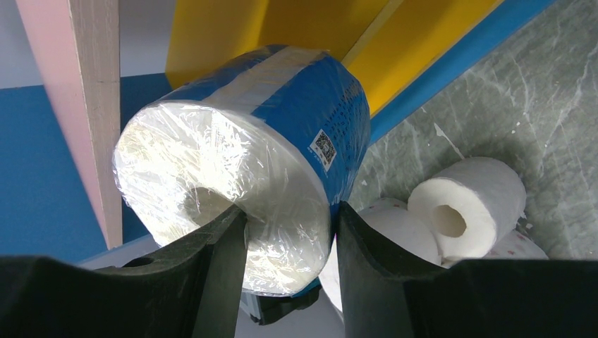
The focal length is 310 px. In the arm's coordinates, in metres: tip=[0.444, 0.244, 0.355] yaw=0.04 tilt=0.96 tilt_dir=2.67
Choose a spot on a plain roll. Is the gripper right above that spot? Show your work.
Plain roll: at (467, 202)
Going straight down, the gripper lands at: (536, 100)
Offset right in the image ≈ -0.006 m
Offset up in the image ≈ -0.095 m
Image right, in the arm's axes = (cos(yaw), sin(yaw)) = (cos(0.04), sin(0.04)) = (0.999, 0.040)
Image up, in the arm's axes = (-sin(yaw), cos(yaw)) = (-0.040, 0.999)
Move = offset right * image right + offset up * image up = -0.006 * (0.999, 0.040) + (-0.095) * (-0.040, 0.999) = (-0.002, -0.095) m
Goal = tip + move = (0.444, 0.244) + (-0.002, -0.095) = (0.442, 0.149) m
Distance to move = sqrt((-0.002)^2 + (-0.095)^2) = 0.095 m
Lined up (within 0.02 m)? 0.095 >= 0.02, so no
